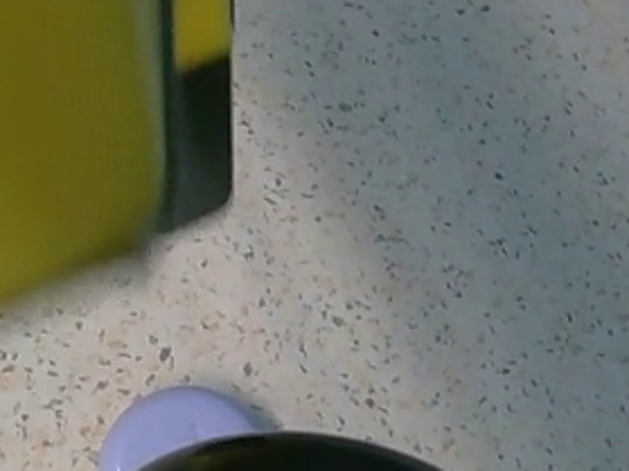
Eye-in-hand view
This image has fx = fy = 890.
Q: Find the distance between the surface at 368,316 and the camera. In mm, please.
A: Around 295 mm.
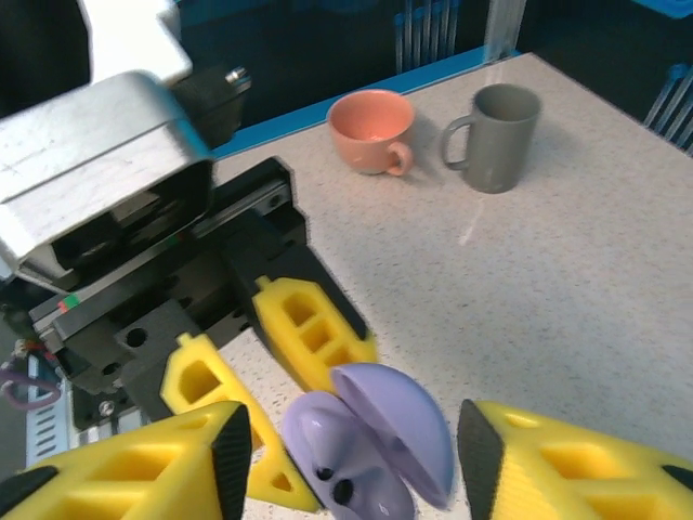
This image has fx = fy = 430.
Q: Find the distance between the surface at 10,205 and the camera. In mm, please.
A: Around 71 mm.
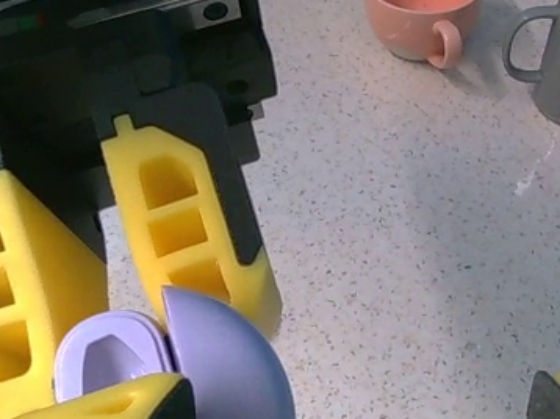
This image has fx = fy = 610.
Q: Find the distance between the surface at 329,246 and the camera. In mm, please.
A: Around 479 mm.
